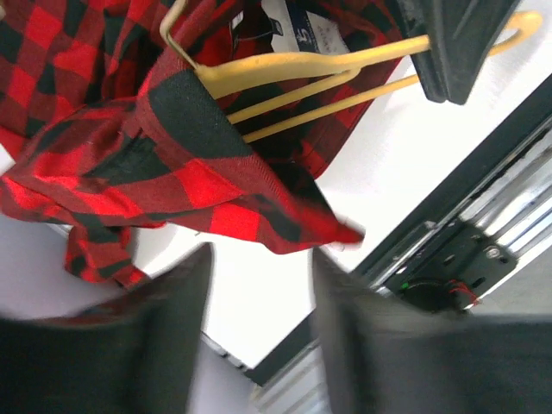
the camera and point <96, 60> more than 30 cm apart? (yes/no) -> yes
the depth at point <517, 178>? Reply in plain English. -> 33.0 cm.
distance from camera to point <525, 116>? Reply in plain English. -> Approximately 31.5 cm.
